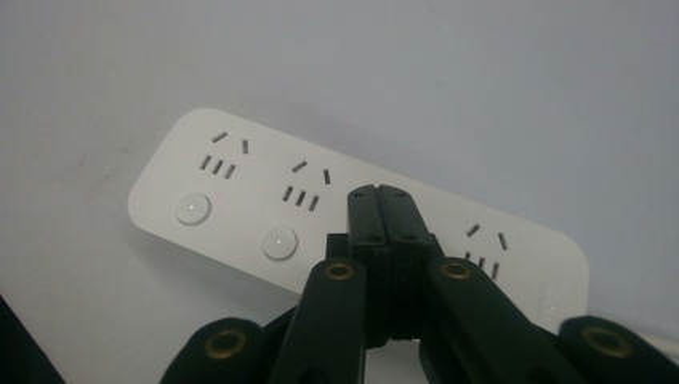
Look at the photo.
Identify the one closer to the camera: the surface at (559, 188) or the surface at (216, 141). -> surface at (216, 141)
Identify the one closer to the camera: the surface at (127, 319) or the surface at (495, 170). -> surface at (127, 319)
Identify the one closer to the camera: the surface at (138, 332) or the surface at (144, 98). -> surface at (138, 332)
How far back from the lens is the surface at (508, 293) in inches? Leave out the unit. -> 5.7
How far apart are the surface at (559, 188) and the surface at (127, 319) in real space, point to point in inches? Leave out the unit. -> 9.4
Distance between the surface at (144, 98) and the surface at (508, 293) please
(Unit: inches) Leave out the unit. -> 8.7
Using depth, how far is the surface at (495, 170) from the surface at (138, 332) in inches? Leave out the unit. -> 8.0
